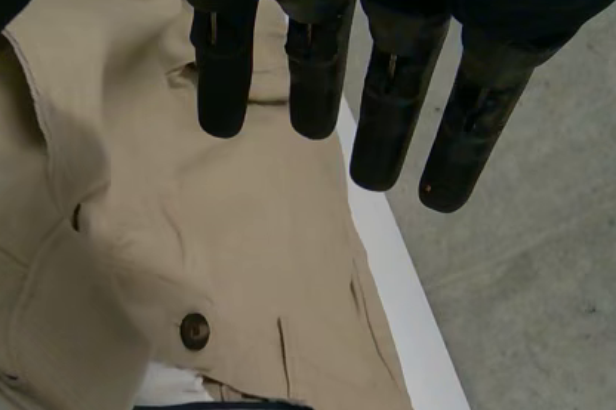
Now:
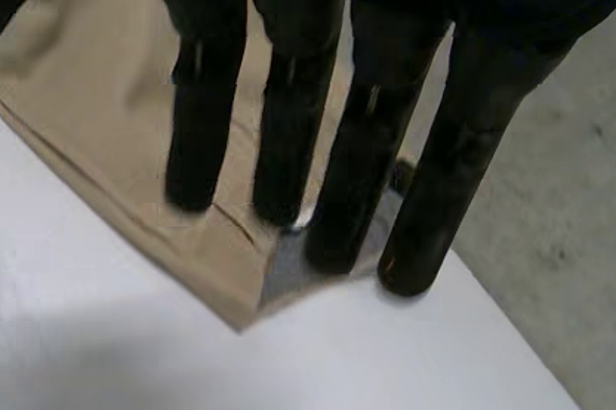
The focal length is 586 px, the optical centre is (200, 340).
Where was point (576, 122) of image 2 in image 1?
[609, 322]
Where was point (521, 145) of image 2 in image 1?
[554, 325]
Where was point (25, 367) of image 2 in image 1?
out of view
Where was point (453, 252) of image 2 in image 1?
[464, 397]
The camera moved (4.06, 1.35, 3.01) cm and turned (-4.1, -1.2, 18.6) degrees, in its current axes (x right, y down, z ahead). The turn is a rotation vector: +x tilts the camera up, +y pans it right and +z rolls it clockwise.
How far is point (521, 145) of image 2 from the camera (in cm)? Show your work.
Same point in image 1: (554, 325)
Lens distortion: small
Corrected for the turn = (554, 325) rotated by (4.1, 1.2, -18.6) degrees = (544, 166)
Disparity in x = 544 - 521 = 23 px
Pixels from centre = 544 - 200 = 344 px
Depth = (focal length × move right - pixels from centre × move ahead) / disparity = (586 × 4.06 - 344 × 3.01) / 23 = (2379.16 - 1035.44) / 23 = 1343.72 / 23 = 58.4 cm
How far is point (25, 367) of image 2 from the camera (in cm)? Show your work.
Same point in image 1: out of view, so can't triangulate
Estimated depth ≈ 21.7 cm
